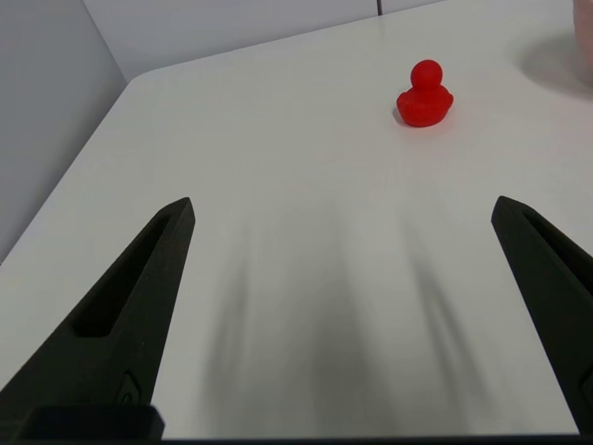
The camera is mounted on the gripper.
Would a 23 millimeters gap between the fingers be too small for the small red duck at (x=426, y=101)?
yes

Right or left? Which way must the small red duck at (x=426, y=101) be moved for it to appear horizontally centred in the photo?
left

